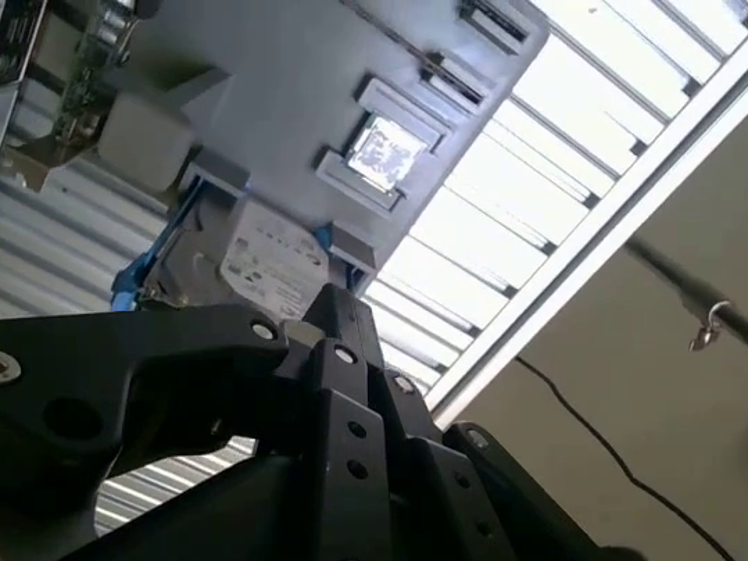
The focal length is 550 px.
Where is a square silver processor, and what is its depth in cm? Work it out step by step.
Location: (385, 153)
Endpoints: (368, 180), (402, 128)
Size in the image = √((402 - 368)² + (180 - 128)²) = 62 px
True size ≈ 3.5 cm
Distance = focal length × true size / size in the image = 550 × 3.5 / 62 = 31.0 cm
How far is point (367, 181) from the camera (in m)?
0.334
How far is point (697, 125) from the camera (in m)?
0.336
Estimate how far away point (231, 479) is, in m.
0.080
